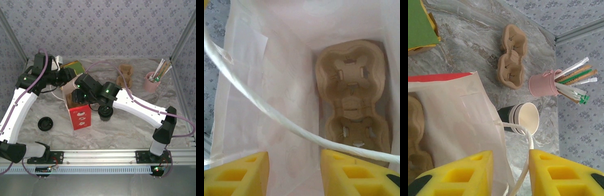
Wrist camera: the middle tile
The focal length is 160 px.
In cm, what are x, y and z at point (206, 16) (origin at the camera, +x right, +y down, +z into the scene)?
(-30.3, -26.0, 48.7)

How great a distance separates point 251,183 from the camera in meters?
0.060

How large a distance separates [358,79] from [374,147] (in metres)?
0.122

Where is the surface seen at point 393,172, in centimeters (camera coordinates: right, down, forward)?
(3.8, 3.1, 6.7)

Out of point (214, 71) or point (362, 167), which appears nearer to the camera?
point (362, 167)

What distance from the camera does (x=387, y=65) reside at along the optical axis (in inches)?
9.61

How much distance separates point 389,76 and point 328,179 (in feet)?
0.706

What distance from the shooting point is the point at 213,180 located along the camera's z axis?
5.9 centimetres

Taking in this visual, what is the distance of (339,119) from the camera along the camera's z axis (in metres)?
0.297

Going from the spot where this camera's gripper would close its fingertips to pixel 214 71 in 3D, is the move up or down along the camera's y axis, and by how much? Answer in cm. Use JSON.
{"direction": "up", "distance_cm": 13.2}

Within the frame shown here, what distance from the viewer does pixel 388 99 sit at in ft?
0.824

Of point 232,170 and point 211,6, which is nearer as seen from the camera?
point 232,170

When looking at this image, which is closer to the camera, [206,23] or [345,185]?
[345,185]

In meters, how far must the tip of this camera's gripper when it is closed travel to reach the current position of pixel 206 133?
0.608

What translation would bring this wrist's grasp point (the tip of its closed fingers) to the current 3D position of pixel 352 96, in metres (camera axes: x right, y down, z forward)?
(0.089, -0.038, 0.183)

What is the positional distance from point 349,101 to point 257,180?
233 mm

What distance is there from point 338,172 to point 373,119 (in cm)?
22.1

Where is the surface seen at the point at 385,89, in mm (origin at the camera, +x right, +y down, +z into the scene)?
(131, -14, 256)

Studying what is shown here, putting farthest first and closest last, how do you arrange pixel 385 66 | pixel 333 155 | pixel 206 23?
pixel 206 23 > pixel 385 66 > pixel 333 155

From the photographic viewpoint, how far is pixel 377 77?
248mm

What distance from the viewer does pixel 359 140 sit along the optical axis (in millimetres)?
301

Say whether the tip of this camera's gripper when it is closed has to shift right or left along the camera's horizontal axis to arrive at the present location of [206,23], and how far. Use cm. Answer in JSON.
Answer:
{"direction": "left", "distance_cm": 30.4}

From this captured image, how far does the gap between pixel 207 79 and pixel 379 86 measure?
0.537m

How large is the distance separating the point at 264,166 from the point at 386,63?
0.236 meters

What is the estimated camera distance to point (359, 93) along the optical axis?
274 millimetres

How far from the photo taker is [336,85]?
28.8 cm

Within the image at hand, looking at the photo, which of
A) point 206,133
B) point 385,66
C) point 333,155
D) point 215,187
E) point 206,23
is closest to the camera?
point 215,187
